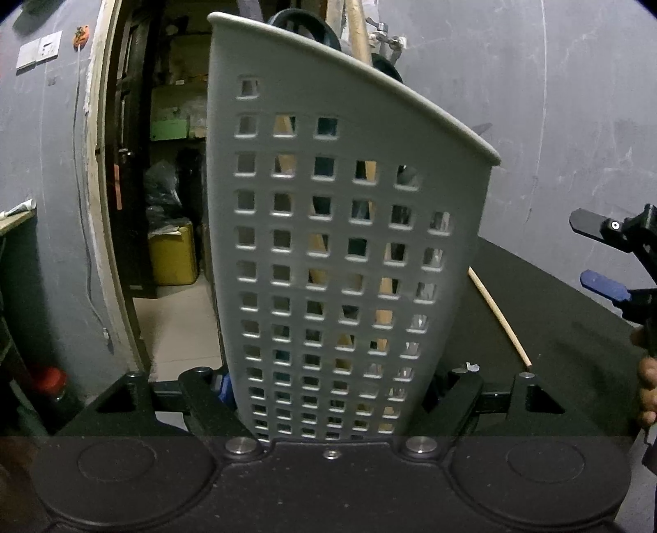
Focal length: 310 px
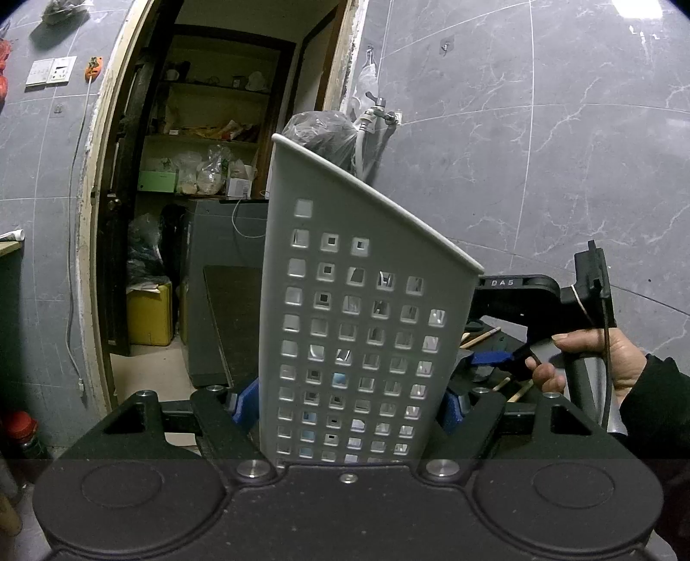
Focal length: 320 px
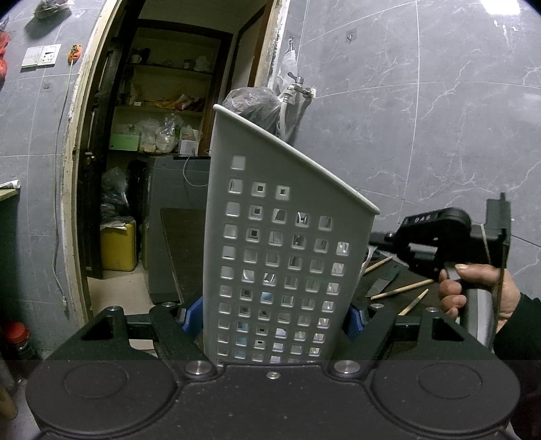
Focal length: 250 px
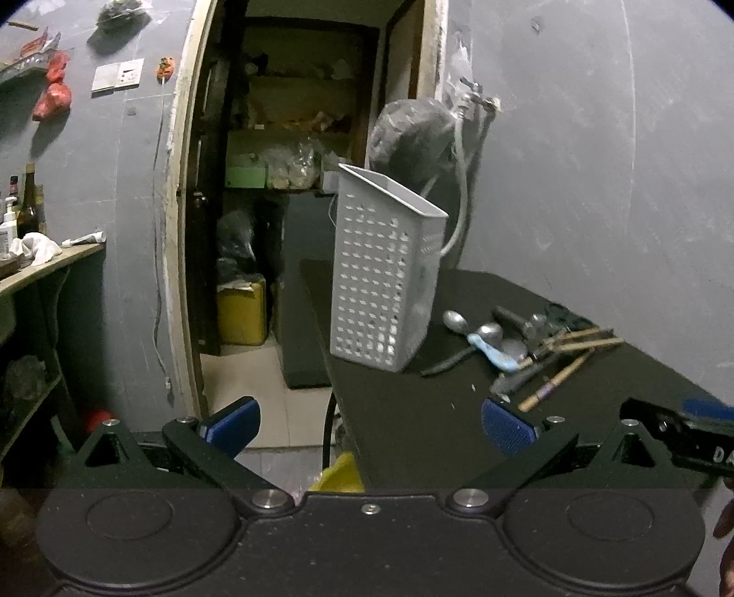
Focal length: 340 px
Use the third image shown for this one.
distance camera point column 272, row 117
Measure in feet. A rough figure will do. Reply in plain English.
It's 3 feet away.

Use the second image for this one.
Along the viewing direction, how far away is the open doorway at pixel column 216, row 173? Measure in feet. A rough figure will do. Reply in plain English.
Around 6 feet.

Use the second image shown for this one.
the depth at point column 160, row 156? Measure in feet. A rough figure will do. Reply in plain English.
It's 6 feet away.

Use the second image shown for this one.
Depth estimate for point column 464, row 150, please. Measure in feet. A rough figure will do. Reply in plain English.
Estimated at 2 feet.

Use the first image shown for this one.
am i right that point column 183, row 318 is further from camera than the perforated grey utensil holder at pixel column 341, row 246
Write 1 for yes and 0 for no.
1

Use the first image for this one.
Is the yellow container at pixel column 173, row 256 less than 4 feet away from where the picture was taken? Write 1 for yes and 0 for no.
0

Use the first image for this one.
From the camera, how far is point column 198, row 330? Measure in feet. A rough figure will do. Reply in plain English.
It's 5 feet away.

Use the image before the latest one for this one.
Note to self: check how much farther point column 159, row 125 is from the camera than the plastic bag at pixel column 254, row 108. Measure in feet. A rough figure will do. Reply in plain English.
Just about 4 feet.

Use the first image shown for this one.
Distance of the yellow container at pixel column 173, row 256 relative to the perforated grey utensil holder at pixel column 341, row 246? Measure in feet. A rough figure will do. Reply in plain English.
roughly 6 feet

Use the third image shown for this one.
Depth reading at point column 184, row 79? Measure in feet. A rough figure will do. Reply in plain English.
It's 6 feet away.

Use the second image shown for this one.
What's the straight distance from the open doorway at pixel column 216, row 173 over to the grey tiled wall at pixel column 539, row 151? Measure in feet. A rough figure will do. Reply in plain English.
Just about 6 feet.

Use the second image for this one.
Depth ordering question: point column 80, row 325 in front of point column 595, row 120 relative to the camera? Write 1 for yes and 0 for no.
0

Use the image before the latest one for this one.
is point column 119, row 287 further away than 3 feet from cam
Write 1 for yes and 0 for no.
1

